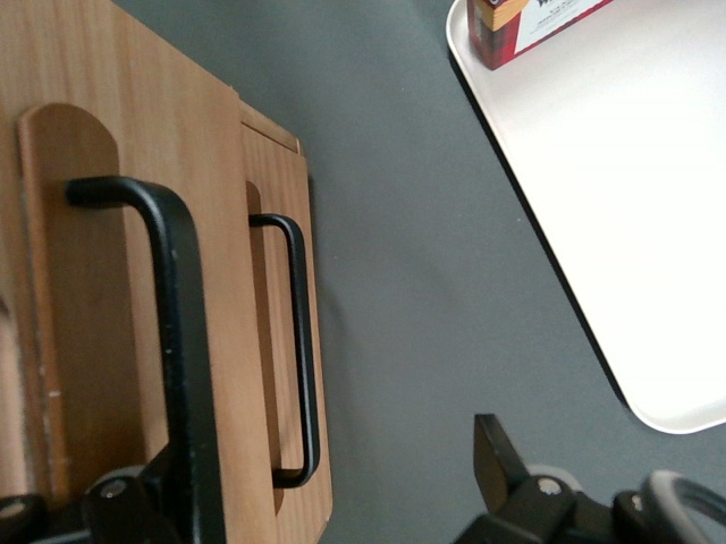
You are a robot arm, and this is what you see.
**Please tell me whether the bottom drawer at (278, 339) or the grey worktop at (421, 260) is farther from the camera. Reply in plain English.**
the grey worktop

**How far does the camera sit from the red box at (529, 17)? Report lengths in mm. Reply in plain English.**
It's 286 millimetres away.

**For this image, determine the depth of the cream tray at (589, 192). Report lengths in mm. Reply in plain English.**
I'd say 338 millimetres.

**How much distance lies between the grey worktop at (421, 260) and the bottom drawer at (278, 339), point to point? Report lengths in mm. Reply in plain English.**
The distance is about 143 millimetres.

**Camera distance of the spot at (701, 190)? Report lengths in mm. Reply in plain English.**
That's 322 millimetres.

